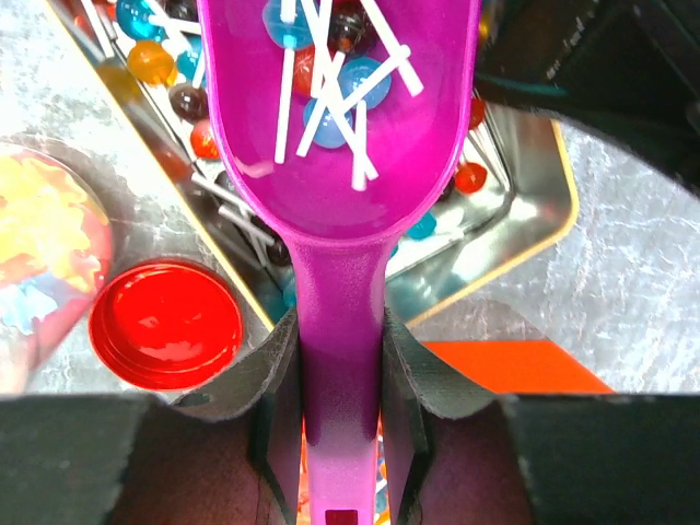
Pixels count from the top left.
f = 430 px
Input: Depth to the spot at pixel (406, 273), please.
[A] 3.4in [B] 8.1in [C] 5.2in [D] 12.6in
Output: B
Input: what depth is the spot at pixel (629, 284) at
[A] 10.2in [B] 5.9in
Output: A
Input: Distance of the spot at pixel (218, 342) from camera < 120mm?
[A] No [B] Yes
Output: A
